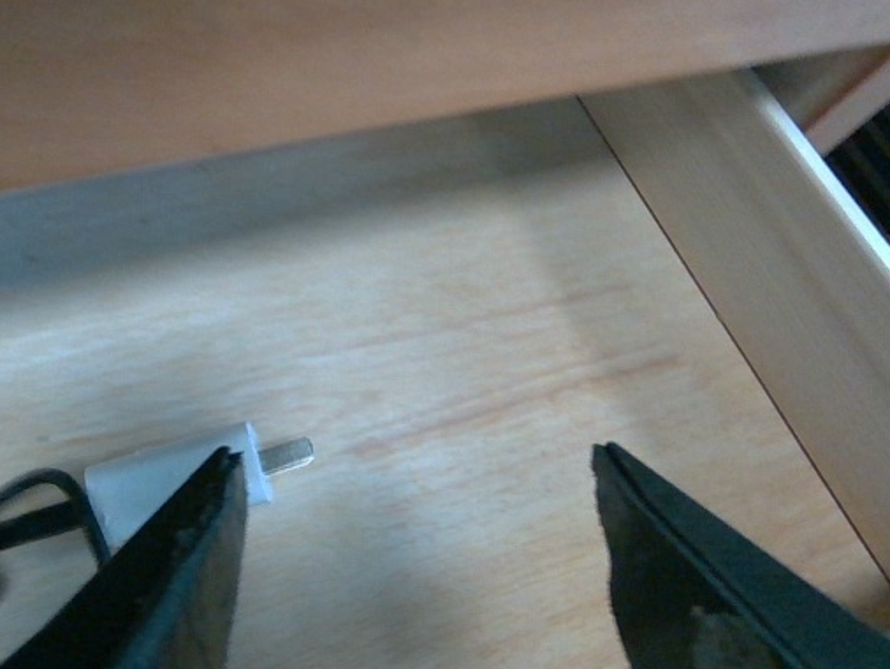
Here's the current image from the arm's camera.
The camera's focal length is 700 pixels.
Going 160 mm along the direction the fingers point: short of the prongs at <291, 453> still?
no
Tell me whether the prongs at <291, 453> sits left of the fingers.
yes
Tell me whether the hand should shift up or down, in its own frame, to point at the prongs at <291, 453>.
down
